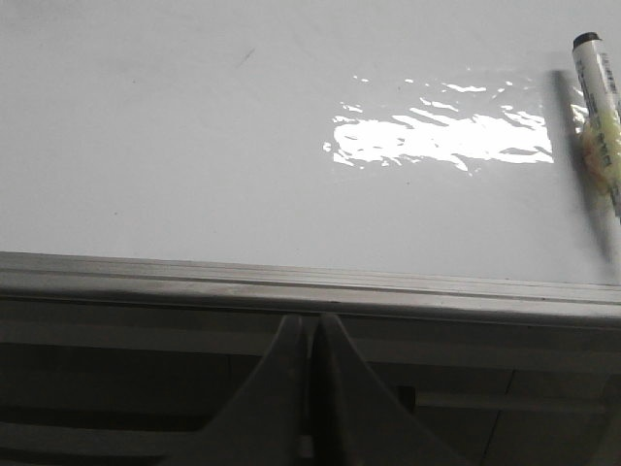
camera-to-point at (379, 103) distance - 284 mm.
depth of the point at (410, 134) - 279 mm.
point-to-point distance the point at (379, 103)–the point at (375, 260) - 95 mm.
measured depth of the point at (95, 251) - 258 mm.
distance between the point at (95, 251) and the point at (290, 232) - 105 mm.
distance the point at (410, 134) to the point at (331, 258) - 87 mm.
the point at (331, 258) distance to camera - 259 mm.
the point at (290, 232) camera range - 263 mm.
